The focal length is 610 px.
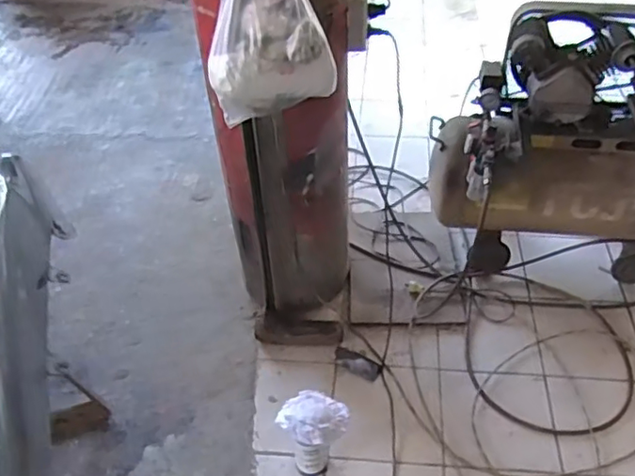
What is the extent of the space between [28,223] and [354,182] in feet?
5.121

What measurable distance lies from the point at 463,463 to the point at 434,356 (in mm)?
364

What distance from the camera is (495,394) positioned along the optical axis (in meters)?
1.761

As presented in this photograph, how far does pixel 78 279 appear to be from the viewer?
2.172 metres

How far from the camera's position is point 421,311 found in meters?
1.965

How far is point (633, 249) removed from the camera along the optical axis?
2016 millimetres

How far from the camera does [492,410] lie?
5.615 ft

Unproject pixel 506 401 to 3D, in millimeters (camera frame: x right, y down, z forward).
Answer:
(553, 478, 1742)

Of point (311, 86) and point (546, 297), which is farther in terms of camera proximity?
point (546, 297)

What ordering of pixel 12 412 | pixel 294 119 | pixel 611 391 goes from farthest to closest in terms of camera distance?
pixel 611 391, pixel 294 119, pixel 12 412

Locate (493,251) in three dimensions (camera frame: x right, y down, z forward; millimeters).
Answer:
(610, 49, 2096)

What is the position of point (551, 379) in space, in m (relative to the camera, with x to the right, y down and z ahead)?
(0.703, 0.426, 1.789)

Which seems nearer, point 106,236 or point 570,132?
point 570,132

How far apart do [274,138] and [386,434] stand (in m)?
0.855

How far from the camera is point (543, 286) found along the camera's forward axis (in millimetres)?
2108

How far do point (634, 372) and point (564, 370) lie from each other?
0.671 feet

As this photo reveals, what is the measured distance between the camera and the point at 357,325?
1964 millimetres

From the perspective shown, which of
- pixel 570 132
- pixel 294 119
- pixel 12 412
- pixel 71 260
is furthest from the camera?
pixel 71 260

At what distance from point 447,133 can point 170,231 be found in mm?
1110

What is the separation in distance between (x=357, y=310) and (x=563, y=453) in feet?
2.461

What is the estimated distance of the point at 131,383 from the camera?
186.6 cm

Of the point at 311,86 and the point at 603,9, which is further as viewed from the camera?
the point at 603,9

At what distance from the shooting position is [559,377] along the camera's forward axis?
70.46 inches
